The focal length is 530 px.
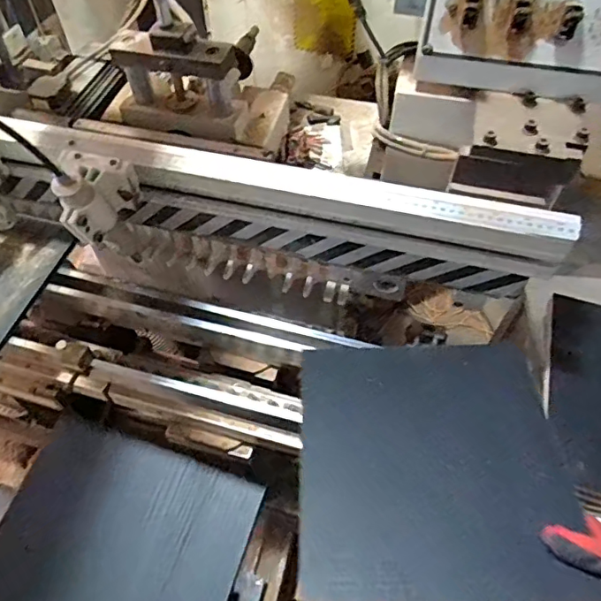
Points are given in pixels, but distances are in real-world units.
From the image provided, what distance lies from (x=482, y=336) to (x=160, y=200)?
1.37 m

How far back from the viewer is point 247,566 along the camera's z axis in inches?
44.14

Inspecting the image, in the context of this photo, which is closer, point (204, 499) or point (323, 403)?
point (204, 499)

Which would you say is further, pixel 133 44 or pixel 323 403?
pixel 133 44

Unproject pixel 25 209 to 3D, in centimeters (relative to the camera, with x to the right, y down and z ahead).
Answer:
(-45.7, -15.3, 83.9)

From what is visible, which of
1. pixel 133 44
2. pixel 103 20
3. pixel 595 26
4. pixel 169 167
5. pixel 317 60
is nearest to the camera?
pixel 595 26

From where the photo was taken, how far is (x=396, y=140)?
0.66 m

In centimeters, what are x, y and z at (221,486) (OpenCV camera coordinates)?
(-8.7, 19.7, 57.8)

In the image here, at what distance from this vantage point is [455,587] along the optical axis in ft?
1.93

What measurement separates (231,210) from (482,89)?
0.33 metres

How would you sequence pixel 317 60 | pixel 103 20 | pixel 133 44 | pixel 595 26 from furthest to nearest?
pixel 317 60 → pixel 103 20 → pixel 133 44 → pixel 595 26

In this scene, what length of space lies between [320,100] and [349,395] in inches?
30.67

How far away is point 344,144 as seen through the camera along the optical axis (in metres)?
1.13

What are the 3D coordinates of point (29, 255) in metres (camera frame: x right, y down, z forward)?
(-0.426, -0.072, 0.801)

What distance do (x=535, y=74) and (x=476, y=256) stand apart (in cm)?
20.3

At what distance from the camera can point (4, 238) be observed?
824mm

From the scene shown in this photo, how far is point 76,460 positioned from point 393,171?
1.864 ft

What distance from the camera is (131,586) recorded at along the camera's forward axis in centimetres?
55.4

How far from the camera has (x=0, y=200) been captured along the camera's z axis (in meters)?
0.77

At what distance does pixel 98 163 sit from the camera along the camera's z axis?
630 mm

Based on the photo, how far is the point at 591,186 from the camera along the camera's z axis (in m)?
2.07

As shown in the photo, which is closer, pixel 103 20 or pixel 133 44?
pixel 133 44

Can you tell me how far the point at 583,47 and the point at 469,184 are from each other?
172mm
